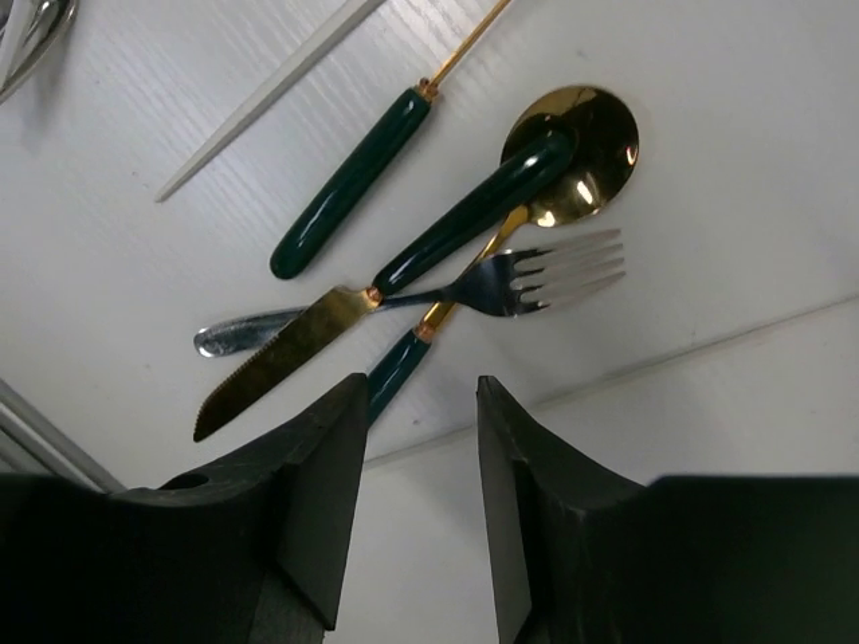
How far is the teal handle seen at x=400, y=121 from where the picture was taken? Answer in m. Answer in JSON.
Answer:
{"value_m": 0.166}
What's the physical length of the teal handle seen at x=400, y=121? Answer in m. Answer in JSON.
Answer:
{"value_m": 0.081}
the teal handle seen at x=400, y=121, width
Answer in m. Answer in JSON.
Answer:
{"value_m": 0.011}
